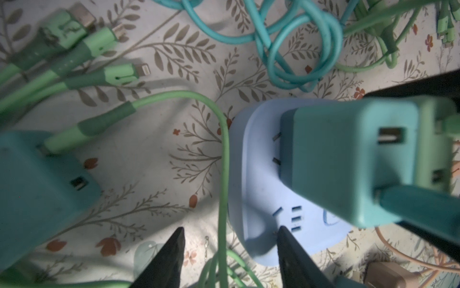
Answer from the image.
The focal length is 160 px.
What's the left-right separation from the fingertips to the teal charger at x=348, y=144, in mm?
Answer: 39 millimeters to the right
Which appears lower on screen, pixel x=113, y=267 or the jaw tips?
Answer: pixel x=113, y=267
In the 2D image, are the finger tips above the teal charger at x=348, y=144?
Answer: no
